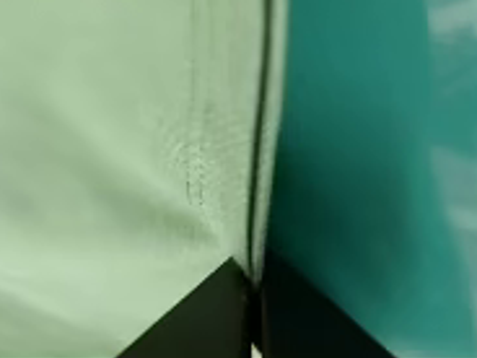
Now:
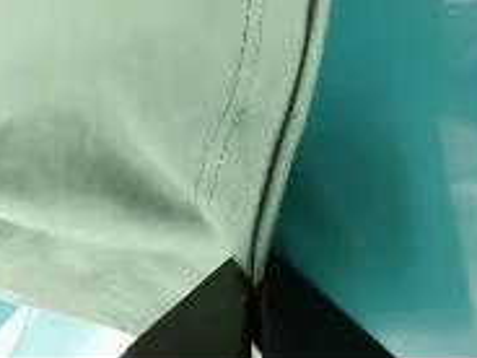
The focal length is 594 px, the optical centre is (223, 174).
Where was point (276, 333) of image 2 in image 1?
on the gripper
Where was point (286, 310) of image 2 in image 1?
on the gripper
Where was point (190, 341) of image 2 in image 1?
on the gripper
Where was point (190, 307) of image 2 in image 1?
on the gripper
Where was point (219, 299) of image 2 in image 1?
on the gripper
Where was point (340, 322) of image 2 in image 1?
on the gripper
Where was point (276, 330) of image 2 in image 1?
on the gripper
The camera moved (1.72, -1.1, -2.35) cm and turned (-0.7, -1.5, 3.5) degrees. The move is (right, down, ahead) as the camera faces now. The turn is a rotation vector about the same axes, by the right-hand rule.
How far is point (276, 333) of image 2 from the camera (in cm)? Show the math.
Match in image 1: it moves with the camera, so can't triangulate
Depth by eye: about 11.4 cm
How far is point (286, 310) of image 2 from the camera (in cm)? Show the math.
Match in image 1: it moves with the camera, so can't triangulate
Depth by eye: about 12.3 cm
